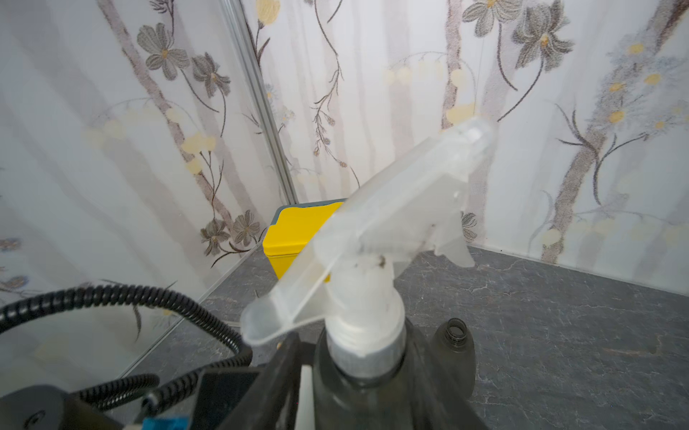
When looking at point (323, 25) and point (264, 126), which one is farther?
point (264, 126)

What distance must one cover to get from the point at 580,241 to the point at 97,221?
3.375 feet

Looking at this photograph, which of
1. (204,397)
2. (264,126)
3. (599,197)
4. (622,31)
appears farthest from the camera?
(264,126)

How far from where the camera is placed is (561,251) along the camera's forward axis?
0.580m

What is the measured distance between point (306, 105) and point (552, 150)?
1.972 ft

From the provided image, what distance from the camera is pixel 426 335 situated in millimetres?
491

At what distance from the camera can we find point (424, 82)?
54.2 centimetres

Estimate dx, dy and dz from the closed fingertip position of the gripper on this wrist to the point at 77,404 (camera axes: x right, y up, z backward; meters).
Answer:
(-0.127, -0.034, -0.018)

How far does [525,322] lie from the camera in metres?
0.484

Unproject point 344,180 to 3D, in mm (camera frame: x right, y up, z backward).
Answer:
(-16, 86, -790)

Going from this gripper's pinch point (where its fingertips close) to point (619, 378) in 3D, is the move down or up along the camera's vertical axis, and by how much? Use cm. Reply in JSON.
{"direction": "down", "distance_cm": 20.7}

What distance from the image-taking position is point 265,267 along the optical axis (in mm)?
704

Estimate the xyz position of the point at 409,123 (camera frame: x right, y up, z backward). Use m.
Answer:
(0.150, 0.197, -0.601)

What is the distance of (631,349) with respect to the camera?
42.3cm

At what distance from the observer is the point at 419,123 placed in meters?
0.592

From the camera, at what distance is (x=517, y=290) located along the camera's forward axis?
1.767 feet

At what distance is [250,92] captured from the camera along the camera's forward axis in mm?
729

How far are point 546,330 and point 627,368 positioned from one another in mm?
109

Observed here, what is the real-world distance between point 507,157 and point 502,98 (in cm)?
12.1

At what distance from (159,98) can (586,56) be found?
830 millimetres

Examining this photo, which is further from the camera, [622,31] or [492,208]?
[492,208]

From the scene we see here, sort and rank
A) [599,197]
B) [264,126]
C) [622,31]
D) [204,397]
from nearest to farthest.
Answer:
1. [204,397]
2. [622,31]
3. [599,197]
4. [264,126]

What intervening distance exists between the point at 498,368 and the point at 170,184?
780 millimetres

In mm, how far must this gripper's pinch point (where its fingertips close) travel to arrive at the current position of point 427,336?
464

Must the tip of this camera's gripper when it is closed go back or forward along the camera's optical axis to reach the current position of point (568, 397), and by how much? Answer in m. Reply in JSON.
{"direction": "forward", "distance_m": 0.290}

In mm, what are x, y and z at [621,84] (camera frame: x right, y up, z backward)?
(455, 195, -405)

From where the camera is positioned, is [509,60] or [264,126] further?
[264,126]
